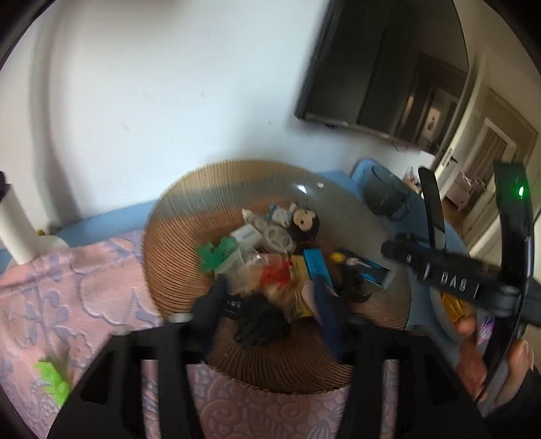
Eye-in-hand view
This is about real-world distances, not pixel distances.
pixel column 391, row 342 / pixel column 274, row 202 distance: 25.4cm
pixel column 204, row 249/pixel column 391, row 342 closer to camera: pixel column 391, row 342
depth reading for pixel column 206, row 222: 24.4cm
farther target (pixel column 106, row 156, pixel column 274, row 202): pixel column 274, row 202
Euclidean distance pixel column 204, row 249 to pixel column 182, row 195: 6.2cm
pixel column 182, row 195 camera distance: 20.4cm
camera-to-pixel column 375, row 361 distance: 5.1cm
